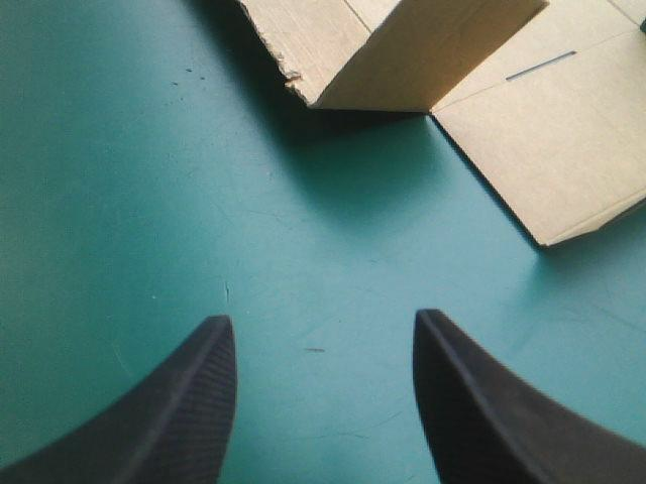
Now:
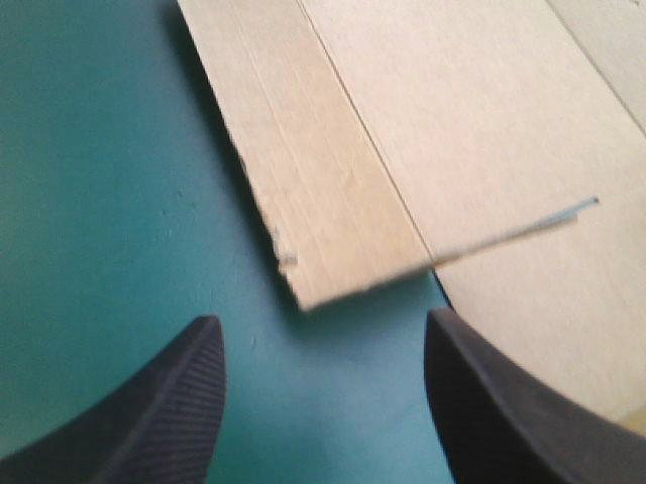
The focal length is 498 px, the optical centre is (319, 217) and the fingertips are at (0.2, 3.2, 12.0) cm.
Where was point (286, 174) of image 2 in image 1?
[284, 23]
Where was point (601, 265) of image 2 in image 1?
[585, 97]
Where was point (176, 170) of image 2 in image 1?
[167, 56]
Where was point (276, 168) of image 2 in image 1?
[275, 17]
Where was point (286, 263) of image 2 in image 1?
[292, 78]
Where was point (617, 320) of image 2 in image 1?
[606, 137]
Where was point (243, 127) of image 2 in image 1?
out of view
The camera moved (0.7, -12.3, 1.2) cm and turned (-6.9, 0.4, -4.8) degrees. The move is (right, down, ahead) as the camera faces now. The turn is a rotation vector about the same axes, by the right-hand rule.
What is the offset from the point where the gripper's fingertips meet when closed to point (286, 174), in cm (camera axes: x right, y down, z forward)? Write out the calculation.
In image 1: (284, 23)
Lens distortion: small
Without the rotation = (284, 23) rotated by (6.9, -0.4, 4.8) degrees = (298, -52)
Disparity in y = -52 - 174 = -226 px
Pixels from centre = -52 - 217 = -269 px
Depth = (focal length · move down - pixels from centre · move ahead) / disparity = (498 · (-12.3) - (-269) · 1.2) / (-226) = (-6125.4 - (-322.8)) / (-226) = -5802.6 / (-226) = 25.7 cm
Right of the camera = (x - centre x) · depth / focal length = (286 - 319) · 25.7 / 498 = -1.7 cm
Down from the camera = (y - centre y) · depth / focal length = (174 - 217) · 25.7 / 498 = -2.2 cm
Offset = (right, down, depth) - fingertips = (-1.7, -2.2, 25.7) - (0.2, 3.2, 12.0) = (-1.9, -5.4, 13.7) cm
Would closing now pinch that exact spot? no
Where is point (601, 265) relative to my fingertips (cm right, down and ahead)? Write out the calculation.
In image 1: (585, 97)
Lens distortion: small
Without the rotation = (585, 97) rotated by (6.9, -0.4, 4.8) degrees = (602, 56)
Disparity in y = 56 - 265 = -209 px
Pixels from centre = 56 - 217 = -161 px
Depth = (focal length · move down - pixels from centre · move ahead) / disparity = (498 · (-12.3) - (-161) · 1.2) / (-209) = (-6125.4 - (-193.2)) / (-209) = -5932.2 / (-209) = 28.4 cm
Right of the camera ≈ 15.9 cm
Down from the camera ≈ 2.7 cm
Offset = (right, down, depth) - fingertips = (15.9, 2.7, 28.4) - (0.2, 3.2, 12.0) = (15.7, -0.5, 16.4) cm
Would closing now pinch that exact spot? no
